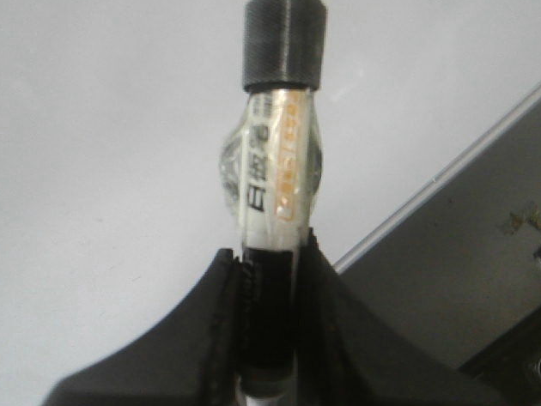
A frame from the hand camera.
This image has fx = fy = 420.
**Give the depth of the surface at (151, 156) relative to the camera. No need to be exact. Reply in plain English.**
It's about 314 millimeters away.

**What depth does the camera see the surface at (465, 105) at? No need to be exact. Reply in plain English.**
About 390 millimeters from the camera.

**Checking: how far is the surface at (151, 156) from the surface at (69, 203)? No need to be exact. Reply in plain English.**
Just about 68 millimeters.

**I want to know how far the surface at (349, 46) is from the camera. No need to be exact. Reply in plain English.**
Close to 318 millimeters.

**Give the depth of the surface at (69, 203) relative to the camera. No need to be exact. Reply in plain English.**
The surface at (69, 203) sits about 311 millimeters away.

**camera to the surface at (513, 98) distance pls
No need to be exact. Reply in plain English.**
Depth: 406 millimeters.

